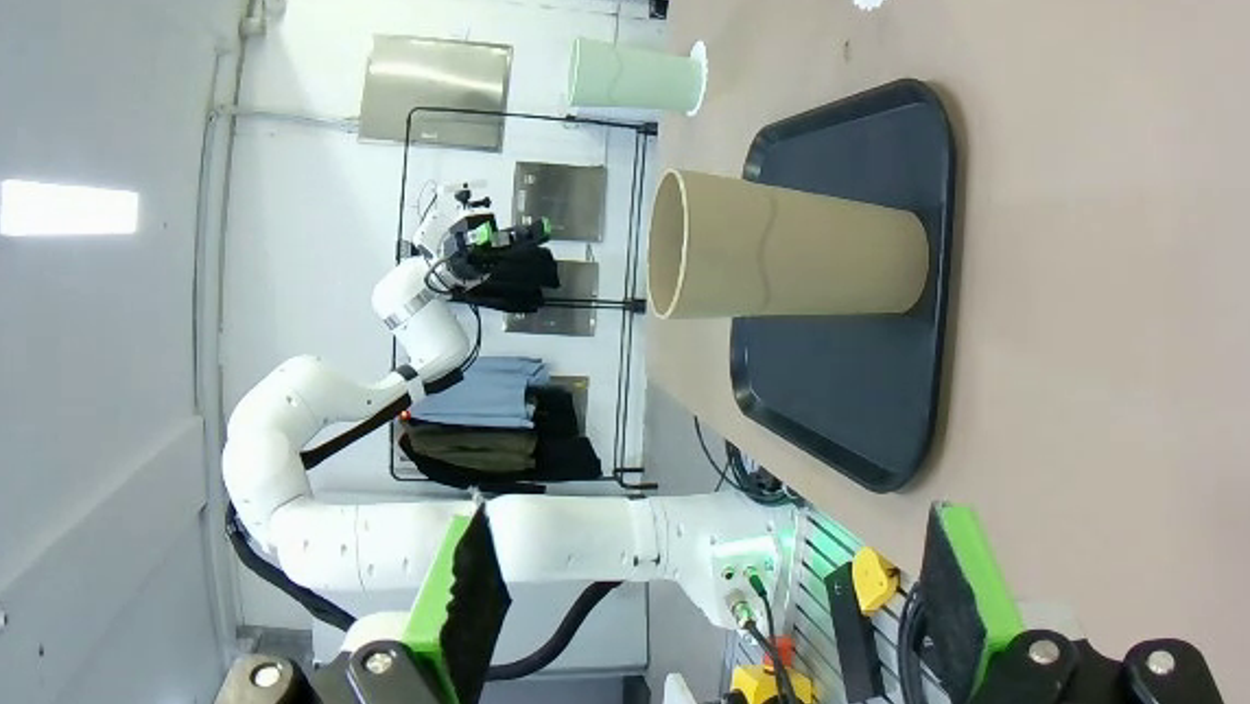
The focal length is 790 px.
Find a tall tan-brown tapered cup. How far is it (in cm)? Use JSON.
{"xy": [741, 250], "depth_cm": 42.3}
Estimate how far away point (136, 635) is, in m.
2.61
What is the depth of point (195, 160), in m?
3.35
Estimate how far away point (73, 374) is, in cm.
223.1
